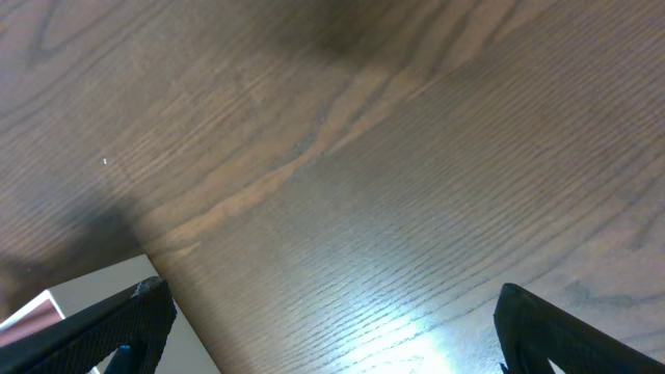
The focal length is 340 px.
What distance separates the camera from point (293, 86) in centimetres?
27.8

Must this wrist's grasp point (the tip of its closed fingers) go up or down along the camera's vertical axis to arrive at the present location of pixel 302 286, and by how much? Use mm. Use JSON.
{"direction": "down", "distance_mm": 51}

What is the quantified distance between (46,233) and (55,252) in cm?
2.2

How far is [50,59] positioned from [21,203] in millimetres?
147

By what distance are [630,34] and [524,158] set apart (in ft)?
0.348

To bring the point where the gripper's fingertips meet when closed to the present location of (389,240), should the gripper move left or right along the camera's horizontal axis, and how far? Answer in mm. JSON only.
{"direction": "right", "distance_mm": 48}

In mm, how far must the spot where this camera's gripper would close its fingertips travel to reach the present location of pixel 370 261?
184

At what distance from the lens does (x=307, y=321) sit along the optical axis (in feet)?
0.942

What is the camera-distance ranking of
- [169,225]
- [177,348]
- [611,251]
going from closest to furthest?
[611,251], [177,348], [169,225]

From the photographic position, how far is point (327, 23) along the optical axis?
270 millimetres

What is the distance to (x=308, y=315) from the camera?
287 mm

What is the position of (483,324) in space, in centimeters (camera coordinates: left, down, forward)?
(-12.0, 10.8, 26.0)

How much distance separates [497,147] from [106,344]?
257 mm

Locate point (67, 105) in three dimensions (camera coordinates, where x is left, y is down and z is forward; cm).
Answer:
(25.3, -7.7, 32.2)

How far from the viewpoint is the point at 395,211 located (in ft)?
0.879

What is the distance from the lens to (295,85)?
0.911 feet

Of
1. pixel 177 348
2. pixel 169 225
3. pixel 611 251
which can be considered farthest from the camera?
pixel 169 225

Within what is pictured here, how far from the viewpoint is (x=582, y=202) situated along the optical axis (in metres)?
0.241

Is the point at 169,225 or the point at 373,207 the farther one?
the point at 169,225

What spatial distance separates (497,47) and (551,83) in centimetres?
4.6

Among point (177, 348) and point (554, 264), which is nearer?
point (554, 264)

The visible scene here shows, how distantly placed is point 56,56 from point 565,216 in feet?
1.529

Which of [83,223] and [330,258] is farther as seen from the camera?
[83,223]

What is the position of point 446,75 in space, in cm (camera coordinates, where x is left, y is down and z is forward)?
(-8.8, -8.4, 25.5)

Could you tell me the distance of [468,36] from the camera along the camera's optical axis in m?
0.250

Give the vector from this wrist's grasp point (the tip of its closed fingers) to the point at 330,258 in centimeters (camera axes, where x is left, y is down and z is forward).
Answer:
(-0.1, 2.5, 18.5)

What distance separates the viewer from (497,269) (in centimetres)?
25.5
